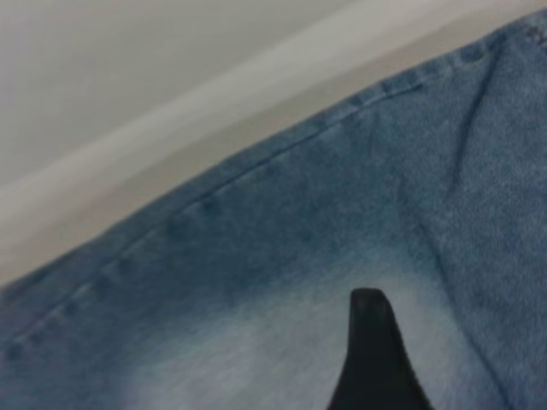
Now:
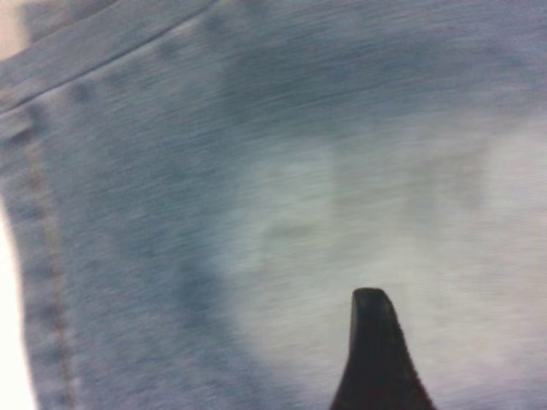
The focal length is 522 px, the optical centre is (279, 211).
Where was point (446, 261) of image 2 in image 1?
out of view
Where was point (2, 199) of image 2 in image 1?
out of view
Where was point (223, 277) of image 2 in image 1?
out of view
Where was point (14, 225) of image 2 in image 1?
out of view
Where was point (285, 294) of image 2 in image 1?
out of view
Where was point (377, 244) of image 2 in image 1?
out of view
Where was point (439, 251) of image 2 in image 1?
out of view
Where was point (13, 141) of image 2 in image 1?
out of view
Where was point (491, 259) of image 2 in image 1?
out of view
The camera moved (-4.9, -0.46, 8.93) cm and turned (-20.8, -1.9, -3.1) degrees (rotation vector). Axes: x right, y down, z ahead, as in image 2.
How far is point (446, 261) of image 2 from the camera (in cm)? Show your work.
Same point in image 1: out of view, so can't triangulate
Estimated depth ≈ 20.1 cm
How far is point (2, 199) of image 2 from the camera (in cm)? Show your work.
Same point in image 1: out of view, so can't triangulate
Estimated depth ≈ 20.9 cm
